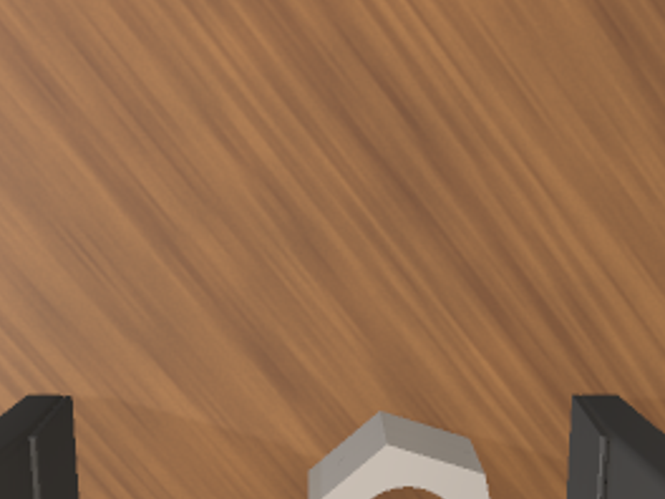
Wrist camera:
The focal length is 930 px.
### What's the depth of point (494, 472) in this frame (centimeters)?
Depth: 18.3 centimeters.

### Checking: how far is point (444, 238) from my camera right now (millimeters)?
About 173 millimeters from the camera.

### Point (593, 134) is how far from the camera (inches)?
It's 6.7 inches away.

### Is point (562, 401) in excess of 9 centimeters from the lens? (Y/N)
Y

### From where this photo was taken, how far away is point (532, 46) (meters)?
About 0.167 meters.

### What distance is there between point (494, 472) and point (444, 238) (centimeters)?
~4.8 centimeters

